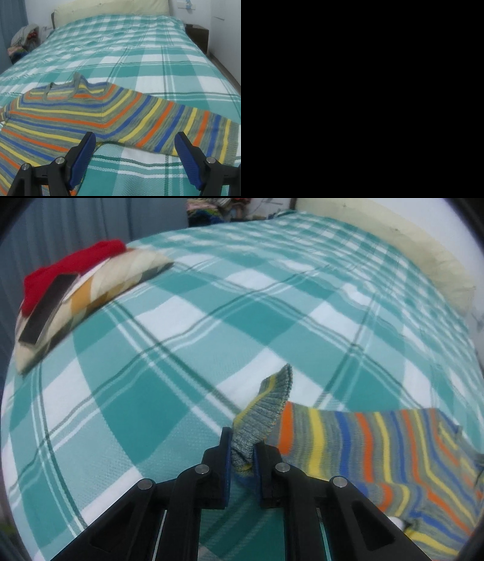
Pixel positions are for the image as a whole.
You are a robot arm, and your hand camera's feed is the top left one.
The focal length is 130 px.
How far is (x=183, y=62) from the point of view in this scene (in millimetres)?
393

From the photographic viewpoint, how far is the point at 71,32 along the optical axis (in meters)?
1.369

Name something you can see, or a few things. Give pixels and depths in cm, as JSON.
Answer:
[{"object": "striped sweater", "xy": [82, 115], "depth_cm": 29.4}, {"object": "bed", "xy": [175, 63], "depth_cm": 39.5}, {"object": "cream headboard", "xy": [111, 3], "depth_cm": 130.0}]

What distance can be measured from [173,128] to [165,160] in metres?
0.061

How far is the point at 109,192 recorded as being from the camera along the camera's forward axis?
0.517 feet

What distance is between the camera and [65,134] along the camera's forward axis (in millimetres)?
253

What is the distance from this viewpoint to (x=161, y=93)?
0.987ft

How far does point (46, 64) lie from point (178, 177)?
32.76 inches

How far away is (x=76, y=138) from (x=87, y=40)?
1021mm

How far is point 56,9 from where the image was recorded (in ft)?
4.971

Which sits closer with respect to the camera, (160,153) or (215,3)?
(160,153)

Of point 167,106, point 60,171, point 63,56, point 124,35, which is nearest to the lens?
point 60,171

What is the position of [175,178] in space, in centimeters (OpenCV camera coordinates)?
(7.9, 12.0, 15.5)

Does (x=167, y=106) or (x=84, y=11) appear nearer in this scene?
(x=167, y=106)

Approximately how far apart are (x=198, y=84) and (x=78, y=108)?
1.025ft

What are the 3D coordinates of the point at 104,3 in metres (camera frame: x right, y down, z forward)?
(-0.234, -1.175, 1.315)

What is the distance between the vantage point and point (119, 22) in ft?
4.034

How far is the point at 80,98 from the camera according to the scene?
34.2cm
